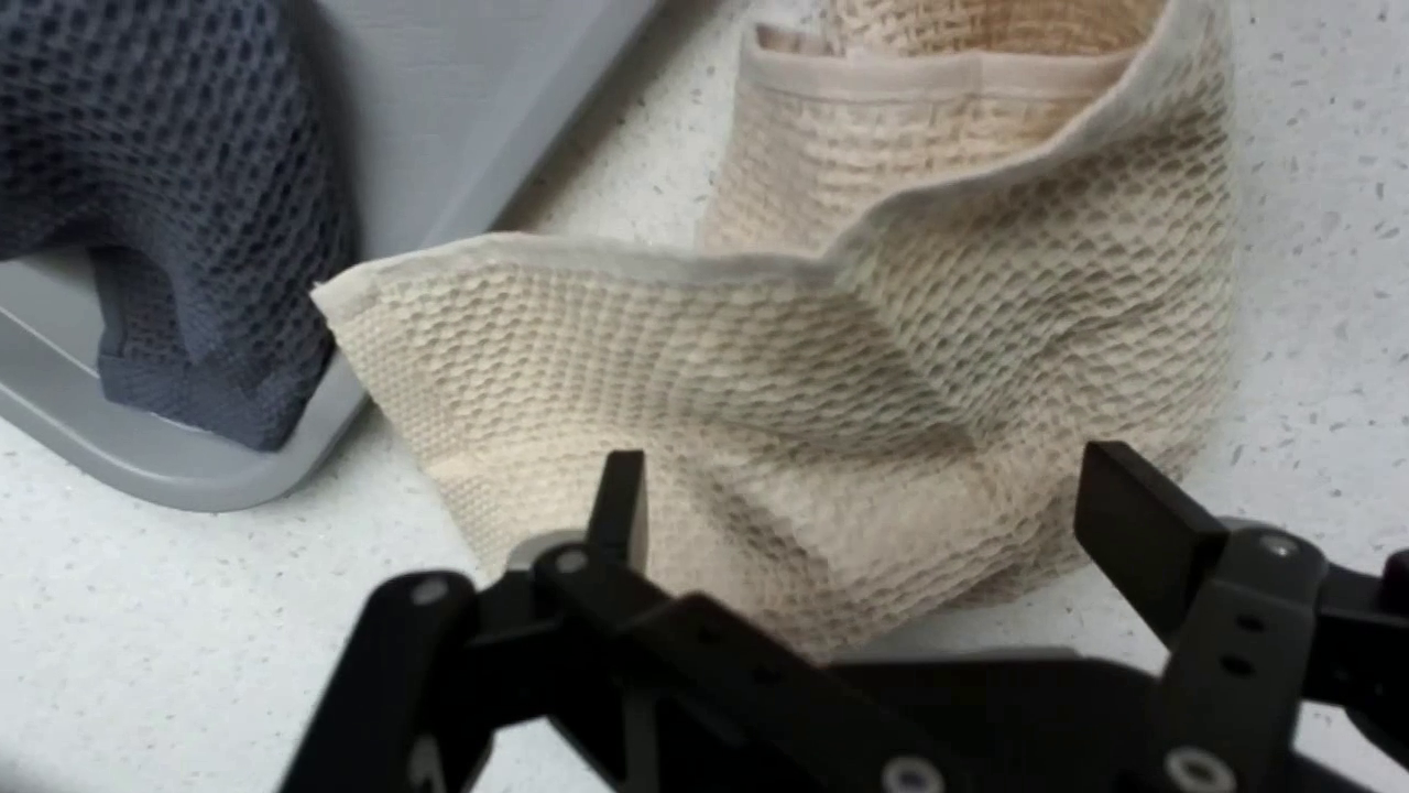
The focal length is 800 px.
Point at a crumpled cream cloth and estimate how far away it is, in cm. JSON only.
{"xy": [661, 351], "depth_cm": 17.1}
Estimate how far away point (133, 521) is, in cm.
27.7
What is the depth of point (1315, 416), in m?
0.21
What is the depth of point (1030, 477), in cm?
18.0
